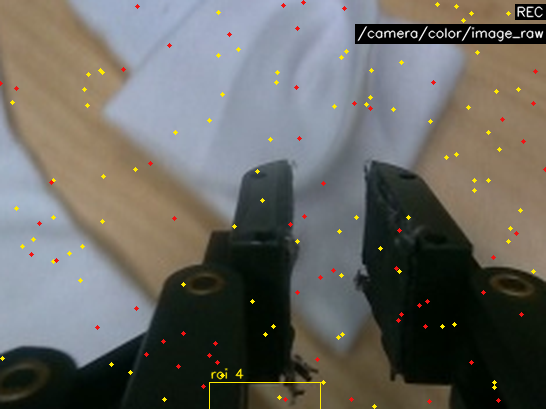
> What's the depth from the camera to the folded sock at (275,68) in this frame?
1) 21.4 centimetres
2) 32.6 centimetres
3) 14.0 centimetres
3
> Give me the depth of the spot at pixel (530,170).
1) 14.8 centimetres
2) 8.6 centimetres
1
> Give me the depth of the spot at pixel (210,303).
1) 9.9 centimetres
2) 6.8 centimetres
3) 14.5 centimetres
2
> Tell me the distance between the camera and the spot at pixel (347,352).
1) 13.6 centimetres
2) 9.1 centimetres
1
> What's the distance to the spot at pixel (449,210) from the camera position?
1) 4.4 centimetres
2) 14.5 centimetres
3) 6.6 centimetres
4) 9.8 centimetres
2
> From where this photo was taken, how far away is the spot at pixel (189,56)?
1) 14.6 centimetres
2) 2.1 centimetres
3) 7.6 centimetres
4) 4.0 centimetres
1
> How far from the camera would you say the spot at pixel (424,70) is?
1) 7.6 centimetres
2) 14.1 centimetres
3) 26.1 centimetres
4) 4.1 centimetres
2
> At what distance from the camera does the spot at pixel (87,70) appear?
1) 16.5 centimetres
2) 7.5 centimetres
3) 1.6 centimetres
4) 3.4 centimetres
1
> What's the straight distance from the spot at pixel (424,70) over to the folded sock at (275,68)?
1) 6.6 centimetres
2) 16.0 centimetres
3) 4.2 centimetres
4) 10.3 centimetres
3
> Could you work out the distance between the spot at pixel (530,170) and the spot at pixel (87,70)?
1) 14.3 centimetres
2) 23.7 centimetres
1
